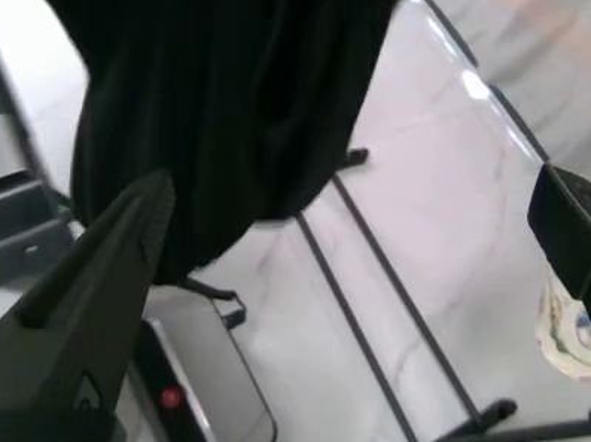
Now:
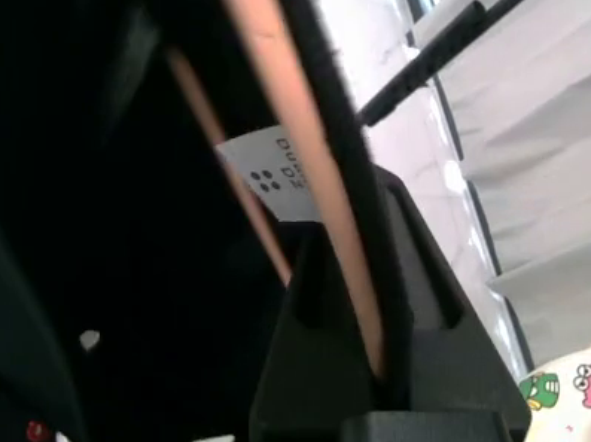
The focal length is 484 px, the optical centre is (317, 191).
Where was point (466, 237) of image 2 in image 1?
[505, 138]
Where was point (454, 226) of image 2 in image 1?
[490, 133]
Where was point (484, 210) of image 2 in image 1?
[515, 107]
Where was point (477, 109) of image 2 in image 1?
[476, 13]
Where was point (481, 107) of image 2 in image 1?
[479, 10]
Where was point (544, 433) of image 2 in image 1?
out of view
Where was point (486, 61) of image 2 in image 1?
out of view
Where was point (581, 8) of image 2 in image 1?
out of view
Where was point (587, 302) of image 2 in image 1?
out of view
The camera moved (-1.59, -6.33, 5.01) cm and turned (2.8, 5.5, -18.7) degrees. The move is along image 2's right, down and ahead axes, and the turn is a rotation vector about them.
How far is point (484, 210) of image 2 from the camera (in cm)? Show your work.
Same point in image 1: (515, 107)
Lens distortion: small
Corrected for the turn = (515, 107) rotated by (-2.8, -5.5, 18.7) degrees = (475, 191)
Parallax in y = 191 - 210 = -19 px
Pixels from centre = 191 - 191 = 0 px
Depth = (focal length * move down - pixels from centre * move ahead) / parallax = (484 * (-6.33) - 0 * 5.01) / (-19) = (-3063.72 - 0) / (-19) = -3063.72 / (-19) = 161.2 cm
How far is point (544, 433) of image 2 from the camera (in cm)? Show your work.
Same point in image 1: out of view, so can't triangulate
Depth: about 50.6 cm
